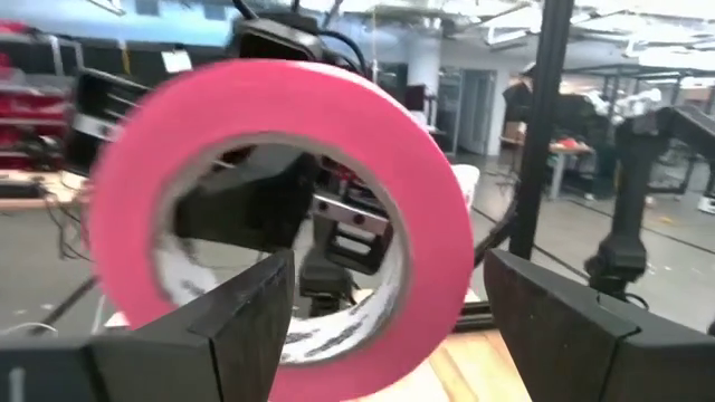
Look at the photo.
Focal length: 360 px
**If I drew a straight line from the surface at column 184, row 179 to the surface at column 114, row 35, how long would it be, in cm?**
461.6 cm

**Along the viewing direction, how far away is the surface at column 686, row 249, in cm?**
344.9 cm

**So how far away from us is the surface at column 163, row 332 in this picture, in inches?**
2.4 in

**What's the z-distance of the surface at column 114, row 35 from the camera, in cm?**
363.2 cm

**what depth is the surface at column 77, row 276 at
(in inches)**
96.4 in

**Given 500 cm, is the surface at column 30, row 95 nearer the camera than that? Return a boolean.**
True

